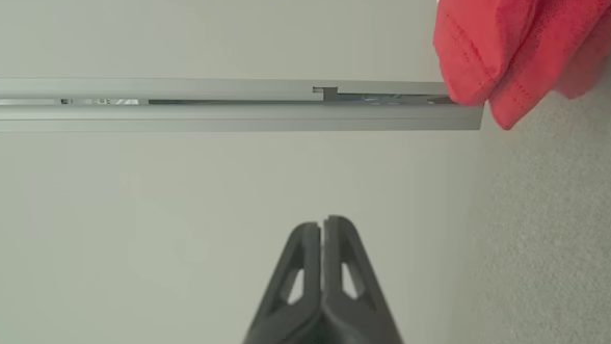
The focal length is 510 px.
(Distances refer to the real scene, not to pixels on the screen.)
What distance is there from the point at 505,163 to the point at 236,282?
1.646 ft

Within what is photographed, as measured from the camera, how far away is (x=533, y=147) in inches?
11.93

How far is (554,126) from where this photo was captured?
10.91 inches

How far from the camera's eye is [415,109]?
66.1cm

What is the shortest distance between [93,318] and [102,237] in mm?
144

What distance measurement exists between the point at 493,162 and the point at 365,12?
299 millimetres

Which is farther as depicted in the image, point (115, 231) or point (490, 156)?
point (115, 231)

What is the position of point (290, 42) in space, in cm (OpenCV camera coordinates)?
(-1.8, -15.2, 60.8)

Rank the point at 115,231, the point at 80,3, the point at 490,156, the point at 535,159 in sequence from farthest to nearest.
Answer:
the point at 115,231 → the point at 80,3 → the point at 490,156 → the point at 535,159

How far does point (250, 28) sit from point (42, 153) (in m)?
0.31

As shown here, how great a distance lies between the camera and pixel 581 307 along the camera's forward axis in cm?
23.8

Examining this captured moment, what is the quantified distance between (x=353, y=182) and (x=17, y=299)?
0.51 m

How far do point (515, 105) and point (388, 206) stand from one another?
1.672 ft

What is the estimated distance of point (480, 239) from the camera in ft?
1.28

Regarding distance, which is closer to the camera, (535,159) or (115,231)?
(535,159)

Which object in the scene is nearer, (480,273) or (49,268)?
(480,273)

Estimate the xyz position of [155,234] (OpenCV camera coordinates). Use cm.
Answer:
(-20.5, 8.6, 70.6)

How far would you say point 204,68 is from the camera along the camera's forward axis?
616 mm

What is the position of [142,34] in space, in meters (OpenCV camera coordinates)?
(-0.185, -0.156, 0.594)

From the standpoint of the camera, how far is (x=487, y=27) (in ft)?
0.69

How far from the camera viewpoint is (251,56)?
0.61m

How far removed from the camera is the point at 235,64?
2.023 feet

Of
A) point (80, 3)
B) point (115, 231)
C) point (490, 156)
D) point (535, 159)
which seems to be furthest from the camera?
point (115, 231)
